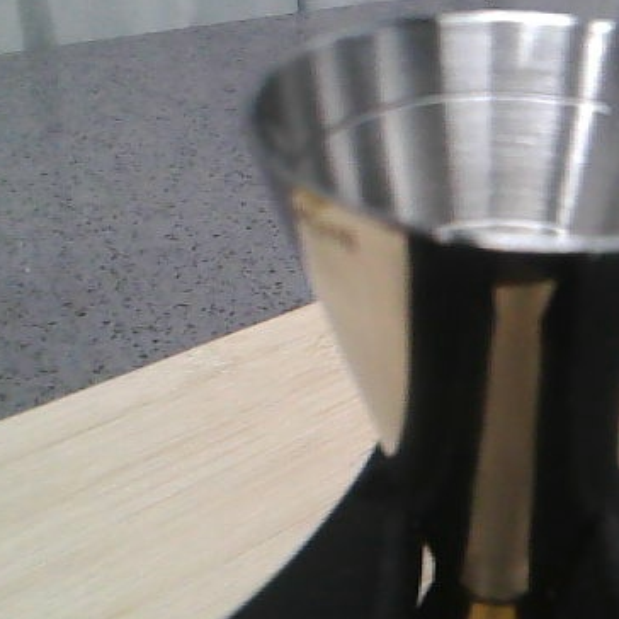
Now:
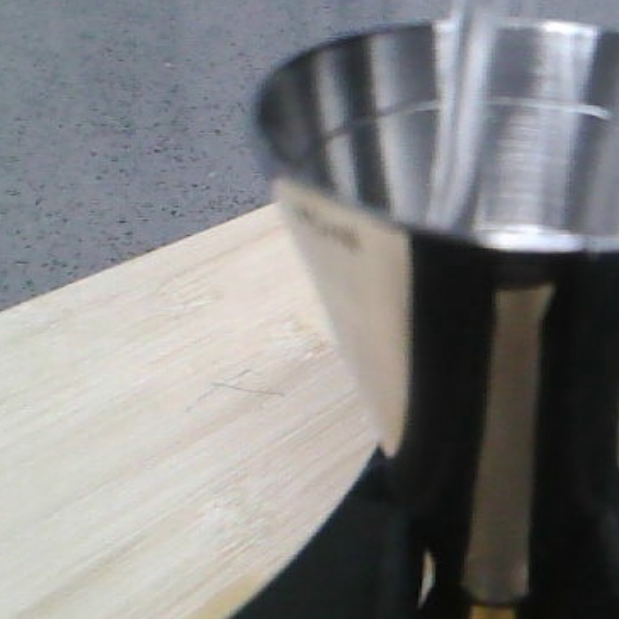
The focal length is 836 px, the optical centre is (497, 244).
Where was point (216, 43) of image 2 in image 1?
hidden
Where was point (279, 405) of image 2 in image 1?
hidden
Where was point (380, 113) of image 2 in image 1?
moved
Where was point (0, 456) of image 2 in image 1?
[185, 497]
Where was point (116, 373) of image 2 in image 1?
[285, 422]
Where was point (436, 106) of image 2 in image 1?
moved
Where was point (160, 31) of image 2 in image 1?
hidden
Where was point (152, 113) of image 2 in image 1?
hidden
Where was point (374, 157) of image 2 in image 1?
moved
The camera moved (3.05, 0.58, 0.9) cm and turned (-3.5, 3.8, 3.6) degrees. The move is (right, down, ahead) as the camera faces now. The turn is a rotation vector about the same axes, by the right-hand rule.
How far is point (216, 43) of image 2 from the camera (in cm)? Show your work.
Same point in image 1: hidden, so can't triangulate
Depth by eye ≈ 46.9 cm
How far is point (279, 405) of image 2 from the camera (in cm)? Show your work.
Same point in image 1: hidden, so can't triangulate
Depth by eye ≈ 23.1 cm
